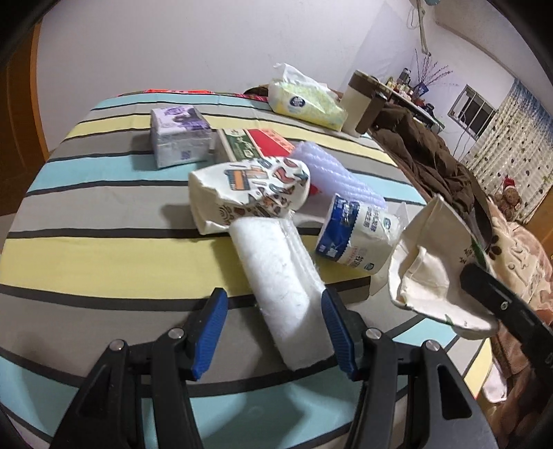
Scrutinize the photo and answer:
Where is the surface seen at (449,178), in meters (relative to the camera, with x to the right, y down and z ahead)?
(0.636, -0.214, 0.554)

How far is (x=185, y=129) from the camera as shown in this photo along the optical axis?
150 millimetres

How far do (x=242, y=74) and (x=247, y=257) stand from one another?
1343 mm

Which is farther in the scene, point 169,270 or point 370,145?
point 370,145

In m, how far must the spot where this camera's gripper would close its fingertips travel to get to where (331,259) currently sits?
0.053

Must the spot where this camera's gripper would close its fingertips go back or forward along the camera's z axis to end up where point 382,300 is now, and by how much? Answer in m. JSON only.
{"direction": "forward", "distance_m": 0.024}

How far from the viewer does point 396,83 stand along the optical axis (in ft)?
5.189

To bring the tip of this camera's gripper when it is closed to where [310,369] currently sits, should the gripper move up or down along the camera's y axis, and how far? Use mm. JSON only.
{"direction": "down", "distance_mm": 45}

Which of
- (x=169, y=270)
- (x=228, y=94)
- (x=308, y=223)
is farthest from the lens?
(x=228, y=94)

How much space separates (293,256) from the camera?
131mm

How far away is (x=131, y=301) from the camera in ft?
0.325

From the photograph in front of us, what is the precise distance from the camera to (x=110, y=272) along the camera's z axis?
0.103m

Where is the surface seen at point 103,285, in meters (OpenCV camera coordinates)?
(-0.104, 0.030, 0.096)

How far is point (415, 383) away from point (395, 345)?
20 mm

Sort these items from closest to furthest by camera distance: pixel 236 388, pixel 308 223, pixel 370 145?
pixel 236 388, pixel 308 223, pixel 370 145

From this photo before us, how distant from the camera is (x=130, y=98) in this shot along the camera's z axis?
0.243 m

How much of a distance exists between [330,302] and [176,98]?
36.4cm

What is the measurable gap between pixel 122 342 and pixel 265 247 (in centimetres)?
9.5

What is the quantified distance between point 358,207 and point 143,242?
148mm

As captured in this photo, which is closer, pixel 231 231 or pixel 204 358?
pixel 204 358

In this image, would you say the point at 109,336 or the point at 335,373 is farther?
the point at 335,373

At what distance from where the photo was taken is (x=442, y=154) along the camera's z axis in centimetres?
54.3

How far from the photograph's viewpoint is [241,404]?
0.281 ft

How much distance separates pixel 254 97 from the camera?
34.9 cm

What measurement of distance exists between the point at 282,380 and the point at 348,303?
0.243ft

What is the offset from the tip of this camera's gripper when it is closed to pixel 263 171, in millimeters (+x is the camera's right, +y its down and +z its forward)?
(-7, -79, 8)

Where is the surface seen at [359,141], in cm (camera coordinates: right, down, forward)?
(16.9, -19.0, 36.7)
